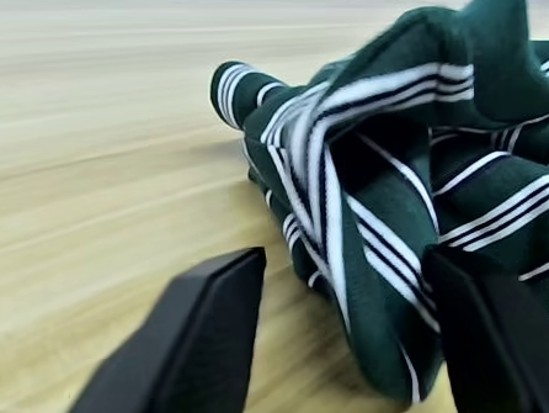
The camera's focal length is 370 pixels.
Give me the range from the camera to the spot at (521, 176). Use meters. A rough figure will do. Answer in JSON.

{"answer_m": 0.11}

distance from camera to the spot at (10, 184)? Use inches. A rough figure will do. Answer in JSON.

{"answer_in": 7}

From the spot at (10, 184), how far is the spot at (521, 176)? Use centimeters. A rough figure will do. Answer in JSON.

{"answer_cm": 20}

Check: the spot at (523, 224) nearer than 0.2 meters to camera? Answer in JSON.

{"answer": true}

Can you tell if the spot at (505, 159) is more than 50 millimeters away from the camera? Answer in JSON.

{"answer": true}

